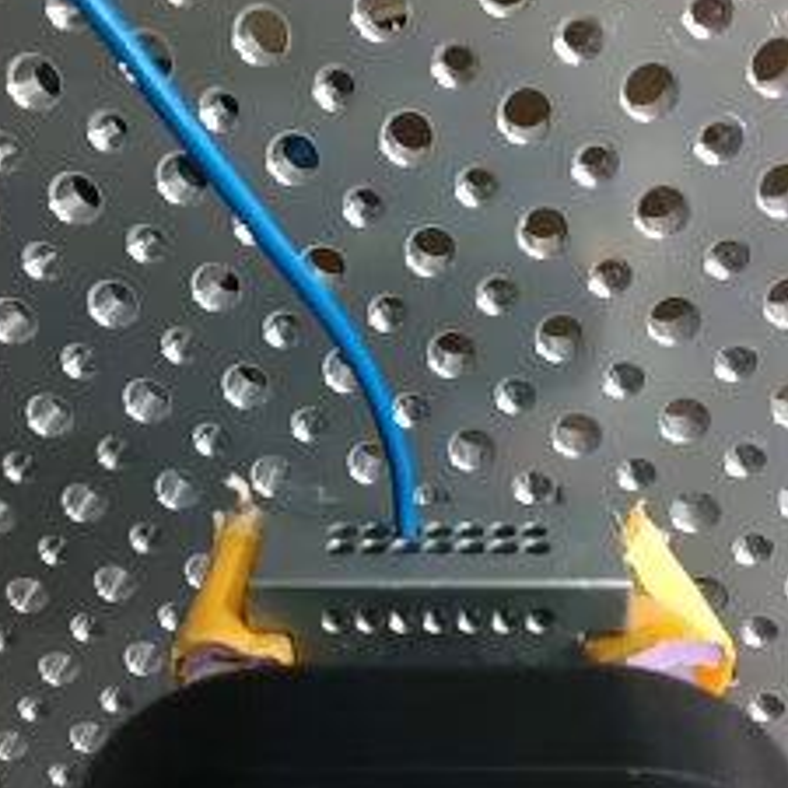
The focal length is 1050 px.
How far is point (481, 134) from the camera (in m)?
0.177
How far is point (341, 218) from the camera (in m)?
0.185
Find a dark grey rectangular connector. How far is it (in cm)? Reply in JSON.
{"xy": [485, 593], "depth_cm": 12.0}
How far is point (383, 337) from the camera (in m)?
0.194
